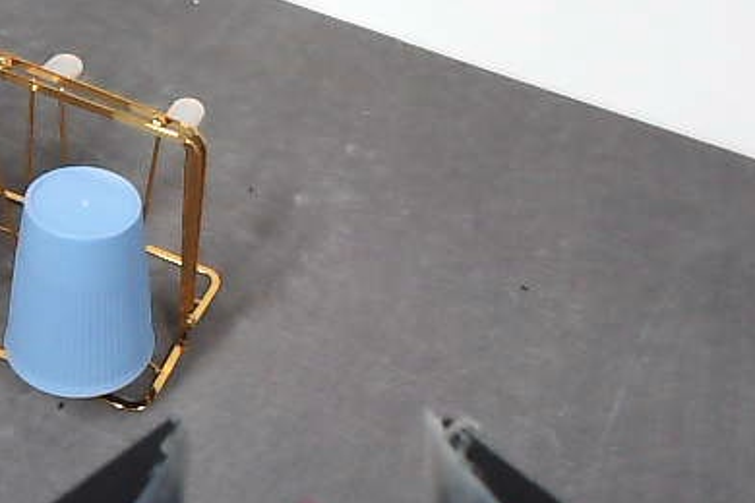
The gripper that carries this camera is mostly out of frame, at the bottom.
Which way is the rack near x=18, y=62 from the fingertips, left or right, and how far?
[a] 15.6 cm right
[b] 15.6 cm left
[b]
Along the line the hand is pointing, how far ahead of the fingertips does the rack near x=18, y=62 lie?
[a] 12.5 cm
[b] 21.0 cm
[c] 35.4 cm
[c]
